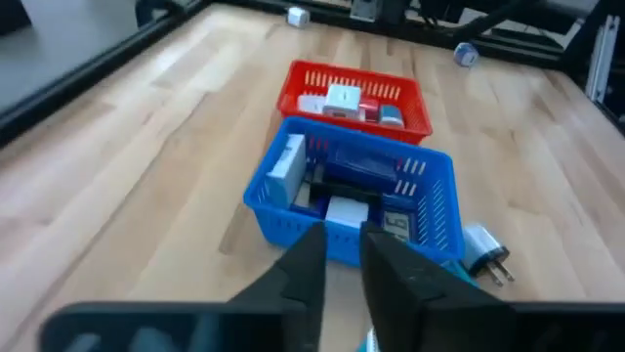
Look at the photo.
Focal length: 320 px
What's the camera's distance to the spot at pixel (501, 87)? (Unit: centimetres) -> 53.2 centimetres
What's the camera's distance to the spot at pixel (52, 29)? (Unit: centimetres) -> 211.6 centimetres
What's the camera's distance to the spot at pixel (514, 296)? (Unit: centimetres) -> 25.1 centimetres
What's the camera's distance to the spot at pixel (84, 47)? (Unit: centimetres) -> 202.1 centimetres
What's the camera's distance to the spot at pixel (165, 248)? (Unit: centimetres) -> 24.5 centimetres
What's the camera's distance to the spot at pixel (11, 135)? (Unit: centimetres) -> 30.1 centimetres
